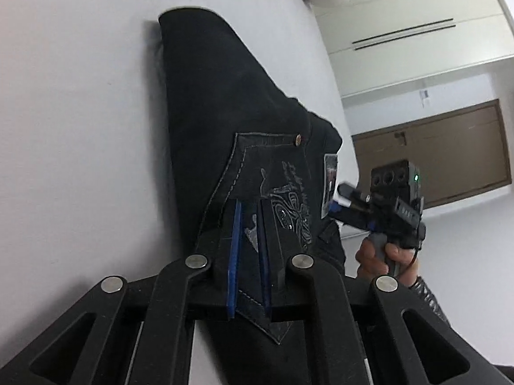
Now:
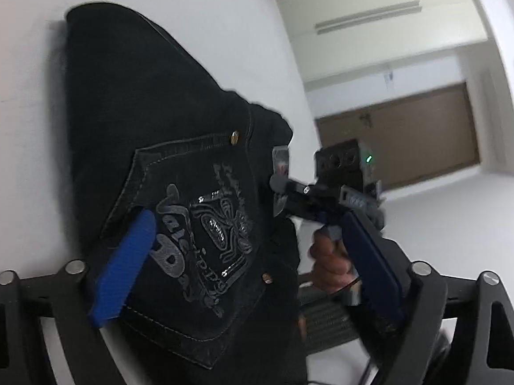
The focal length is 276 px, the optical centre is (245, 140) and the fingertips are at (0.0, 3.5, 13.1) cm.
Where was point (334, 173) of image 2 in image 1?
[386, 188]
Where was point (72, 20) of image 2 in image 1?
[168, 20]
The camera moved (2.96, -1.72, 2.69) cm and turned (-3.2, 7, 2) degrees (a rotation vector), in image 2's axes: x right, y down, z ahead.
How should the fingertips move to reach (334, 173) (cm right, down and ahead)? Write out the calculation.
In image 1: (386, 188)
Lens distortion: too large to triangulate
Estimated depth ≈ 37.0 cm
Right of the camera ≈ 12.4 cm
Down from the camera ≈ 4.6 cm
From the fingertips = (right, down, depth) - fingertips = (12.4, 4.6, 37.0) - (0.0, 3.5, 13.1) = (12.4, 1.1, 23.9) cm
If I closed now, would that point be between the fingertips? no
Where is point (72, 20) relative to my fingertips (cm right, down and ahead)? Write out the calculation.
In image 1: (168, 20)
Lens distortion: too large to triangulate
Estimated depth ≈ 12.6 cm
Right of the camera ≈ -10.1 cm
Down from the camera ≈ -7.1 cm
From the fingertips = (right, down, depth) - fingertips = (-10.1, -7.1, 12.6) - (0.0, 3.5, 13.1) = (-10.1, -10.6, -0.5) cm
If I closed now, would that point be between the fingertips? no
